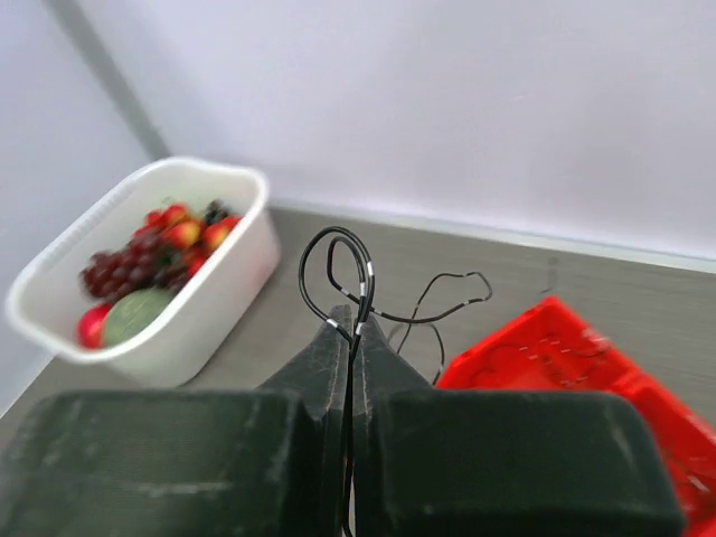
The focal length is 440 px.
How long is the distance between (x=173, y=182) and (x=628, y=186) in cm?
67.7

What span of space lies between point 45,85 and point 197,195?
276 mm

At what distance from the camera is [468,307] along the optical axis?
0.600 m

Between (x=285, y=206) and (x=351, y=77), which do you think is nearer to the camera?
(x=351, y=77)

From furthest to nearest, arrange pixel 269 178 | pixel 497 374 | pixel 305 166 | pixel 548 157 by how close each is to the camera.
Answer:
pixel 269 178
pixel 305 166
pixel 548 157
pixel 497 374

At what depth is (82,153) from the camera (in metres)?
0.743

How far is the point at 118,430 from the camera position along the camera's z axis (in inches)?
1.29

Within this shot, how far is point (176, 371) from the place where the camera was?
0.576 m

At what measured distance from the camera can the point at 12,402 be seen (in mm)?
717

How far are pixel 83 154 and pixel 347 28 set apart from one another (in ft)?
1.683

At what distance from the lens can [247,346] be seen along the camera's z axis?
0.632 meters

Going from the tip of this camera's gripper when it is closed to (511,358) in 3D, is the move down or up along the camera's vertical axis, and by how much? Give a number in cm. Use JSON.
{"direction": "down", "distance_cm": 9.0}

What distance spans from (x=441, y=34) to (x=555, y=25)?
0.123m

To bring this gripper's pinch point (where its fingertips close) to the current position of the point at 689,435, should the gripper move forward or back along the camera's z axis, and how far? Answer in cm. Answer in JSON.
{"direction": "forward", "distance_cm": 24.1}

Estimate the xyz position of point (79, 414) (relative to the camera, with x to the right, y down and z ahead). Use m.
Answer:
(-0.022, 0.011, 0.034)

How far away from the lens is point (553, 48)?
0.471 m

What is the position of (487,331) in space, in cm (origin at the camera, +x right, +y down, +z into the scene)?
(16.6, 8.3, 57.0)

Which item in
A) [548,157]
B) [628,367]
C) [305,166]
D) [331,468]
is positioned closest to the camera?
[331,468]

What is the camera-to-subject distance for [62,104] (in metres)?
0.700

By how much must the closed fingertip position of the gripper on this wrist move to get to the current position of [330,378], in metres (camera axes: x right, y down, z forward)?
(-0.003, 0.004, -0.062)

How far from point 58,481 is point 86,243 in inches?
29.44

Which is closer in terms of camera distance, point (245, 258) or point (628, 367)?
point (628, 367)

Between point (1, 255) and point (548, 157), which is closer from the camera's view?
point (548, 157)

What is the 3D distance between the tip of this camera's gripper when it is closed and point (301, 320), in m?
0.503

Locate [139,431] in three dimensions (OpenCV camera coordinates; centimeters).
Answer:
(-1.7, 1.2, 3.3)

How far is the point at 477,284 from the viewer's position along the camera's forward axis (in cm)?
62.1

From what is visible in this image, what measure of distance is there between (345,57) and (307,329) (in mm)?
374
